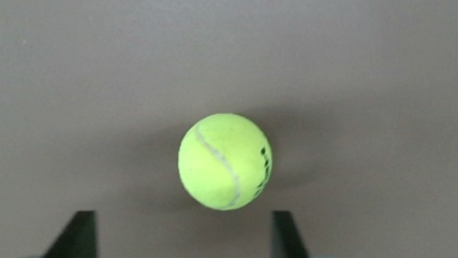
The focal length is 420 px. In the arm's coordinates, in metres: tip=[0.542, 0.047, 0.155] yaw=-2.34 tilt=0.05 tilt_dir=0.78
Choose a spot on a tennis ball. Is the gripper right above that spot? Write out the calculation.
Tennis ball: at (225, 160)
Going straight down, the gripper lands at: (201, 154)
Gap right in the image ≈ 0.016 m
Gap up in the image ≈ -0.003 m
Image right, in the arm's axes = (cos(yaw), sin(yaw)) = (cos(-2.34), sin(-2.34)) = (-0.696, -0.718)
Image up, in the arm's axes = (-sin(yaw), cos(yaw)) = (0.718, -0.696)
Move = gap right · image right + gap up · image up = 0.016 · (-0.696, -0.718) + (-0.003) · (0.718, -0.696) = (-0.013, -0.009) m
Goal = tip + move = (0.542, 0.047) + (-0.013, -0.009) = (0.529, 0.038) m
Distance to move = √((-0.013)² + (-0.009)²) = 0.016 m
Lined up (within 0.02 m)? 0.016 < 0.02, so yes
